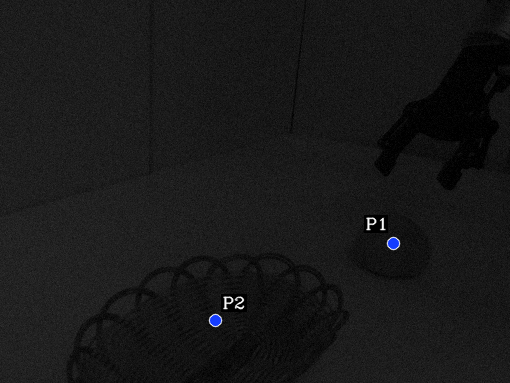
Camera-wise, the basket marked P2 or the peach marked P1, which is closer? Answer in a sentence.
It looks like the basket is nearer.
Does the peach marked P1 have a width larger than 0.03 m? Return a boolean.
True
